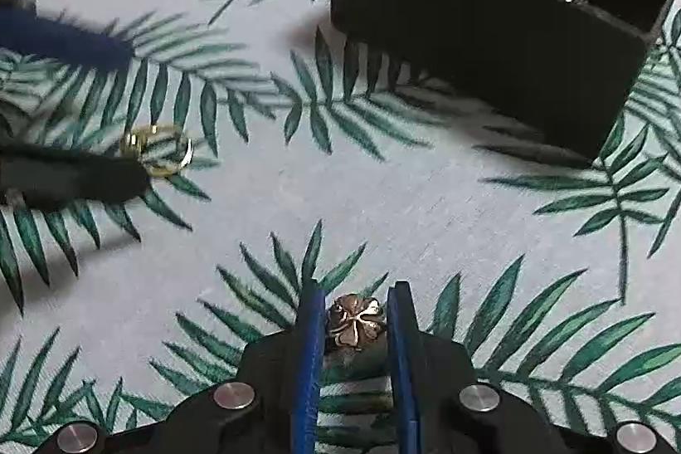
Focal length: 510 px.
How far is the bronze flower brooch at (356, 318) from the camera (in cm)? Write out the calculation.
Real span ~ 1.4 cm
Endpoints: (356, 294), (356, 349)
Span in the image = 349 - 294 = 55 px
Depth = focal length * real span / span in the image = 510 * 1.4 / 55 = 13.0 cm
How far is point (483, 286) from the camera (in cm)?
14.3
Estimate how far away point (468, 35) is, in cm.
17.6
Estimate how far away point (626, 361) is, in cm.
12.6
